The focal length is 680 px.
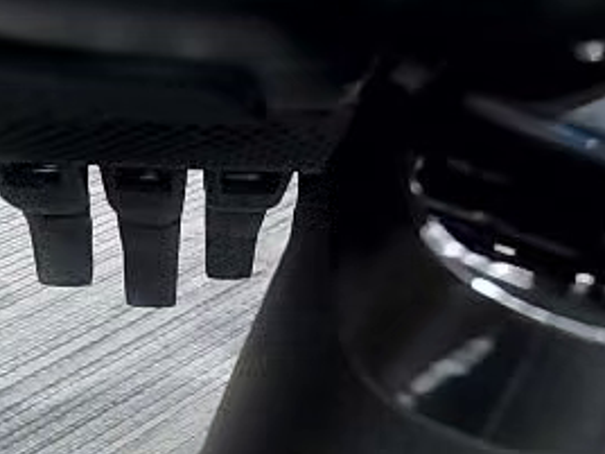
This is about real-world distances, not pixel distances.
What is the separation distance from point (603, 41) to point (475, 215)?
0.054 ft

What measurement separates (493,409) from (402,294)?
0.012 meters

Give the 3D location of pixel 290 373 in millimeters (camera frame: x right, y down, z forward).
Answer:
(-1, 14, 66)

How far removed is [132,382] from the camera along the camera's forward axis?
592 millimetres

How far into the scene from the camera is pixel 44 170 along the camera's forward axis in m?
0.114

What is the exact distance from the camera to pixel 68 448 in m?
0.552

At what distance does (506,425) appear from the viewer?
0.059 metres

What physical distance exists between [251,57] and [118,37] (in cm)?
1.1

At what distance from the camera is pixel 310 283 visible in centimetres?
6.7

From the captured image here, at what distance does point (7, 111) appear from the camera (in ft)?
0.229

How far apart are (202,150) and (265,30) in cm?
2.6

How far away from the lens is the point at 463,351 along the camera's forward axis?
5.8 cm

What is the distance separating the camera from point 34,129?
0.075 meters

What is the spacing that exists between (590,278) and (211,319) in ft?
1.965

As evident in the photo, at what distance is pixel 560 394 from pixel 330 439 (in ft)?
0.065

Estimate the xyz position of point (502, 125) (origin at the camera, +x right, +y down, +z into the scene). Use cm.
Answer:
(1.6, -0.8, 6.1)

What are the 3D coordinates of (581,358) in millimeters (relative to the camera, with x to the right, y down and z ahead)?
(22, 11, 58)

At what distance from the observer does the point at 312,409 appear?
2.48 inches
